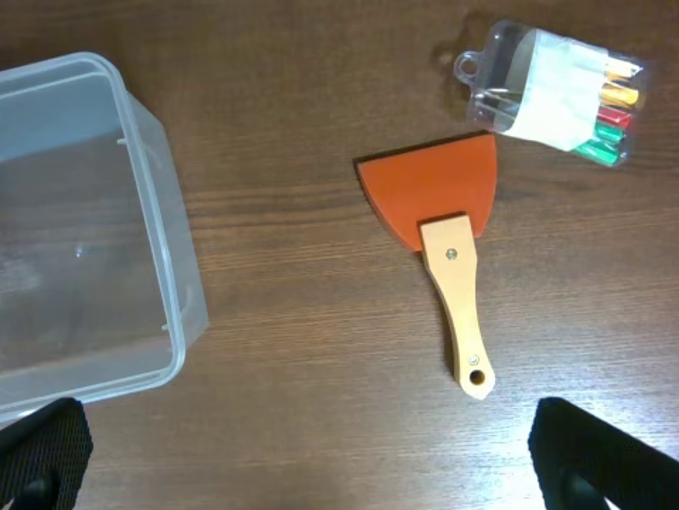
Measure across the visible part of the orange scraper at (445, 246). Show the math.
True span ≈ 18.1 cm
Edge pixels: (424, 148), (479, 399)
Span in pixels = √((479 − 424)² + (399 − 148)²) = 257 px
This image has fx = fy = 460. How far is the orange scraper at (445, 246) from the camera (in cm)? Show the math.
Depth = focal length × true span / span in pixels = 460 × 18.1 / 257 = 32.4 cm
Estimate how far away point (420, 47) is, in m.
0.333
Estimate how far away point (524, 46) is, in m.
0.301
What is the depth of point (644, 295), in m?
0.329
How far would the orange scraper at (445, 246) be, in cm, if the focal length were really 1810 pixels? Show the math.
Depth = focal length × true span / span in pixels = 1810 × 18.1 / 257 = 127.5 cm
